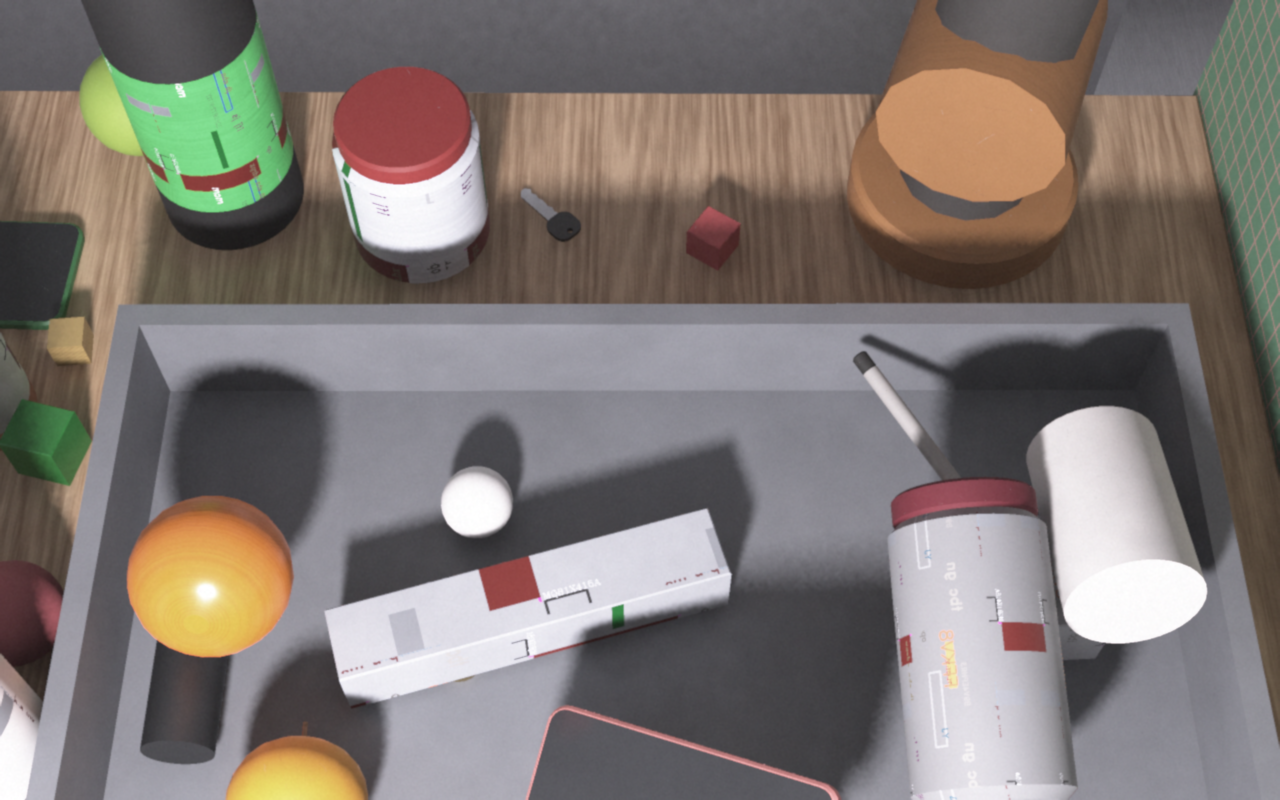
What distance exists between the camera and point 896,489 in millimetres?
951

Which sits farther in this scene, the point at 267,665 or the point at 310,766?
the point at 267,665

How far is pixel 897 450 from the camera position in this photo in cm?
96.4

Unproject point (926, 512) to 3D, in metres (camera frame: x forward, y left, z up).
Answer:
(0.813, -0.141, -0.055)

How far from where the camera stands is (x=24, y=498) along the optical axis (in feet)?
3.119

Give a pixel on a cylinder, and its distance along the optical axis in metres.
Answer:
(183, 707), 0.846 metres

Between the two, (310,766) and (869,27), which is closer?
(310,766)

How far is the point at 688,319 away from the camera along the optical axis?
0.924 meters

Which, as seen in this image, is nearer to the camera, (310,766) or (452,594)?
(310,766)

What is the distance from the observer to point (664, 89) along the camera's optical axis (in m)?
1.393

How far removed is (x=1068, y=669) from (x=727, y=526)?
7.92 inches

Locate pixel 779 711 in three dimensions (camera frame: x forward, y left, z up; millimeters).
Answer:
(884, -74, -166)

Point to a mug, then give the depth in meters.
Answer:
(1114, 526), 0.799 meters

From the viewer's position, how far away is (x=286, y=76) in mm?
1381

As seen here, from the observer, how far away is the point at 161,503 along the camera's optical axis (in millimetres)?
946

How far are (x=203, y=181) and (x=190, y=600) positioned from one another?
289mm

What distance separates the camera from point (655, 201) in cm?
105.9

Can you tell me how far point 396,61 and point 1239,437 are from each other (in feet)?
2.431

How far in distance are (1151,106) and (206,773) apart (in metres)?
0.726
